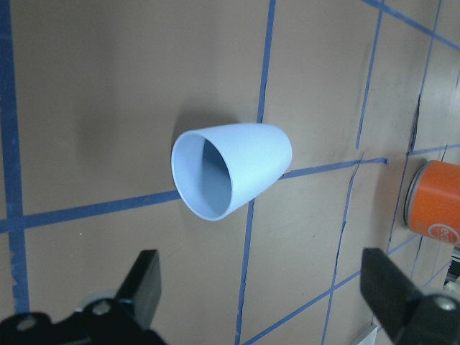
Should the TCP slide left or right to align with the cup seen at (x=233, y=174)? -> Left.
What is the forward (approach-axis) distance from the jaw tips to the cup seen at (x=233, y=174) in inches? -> Approx. 4 inches.
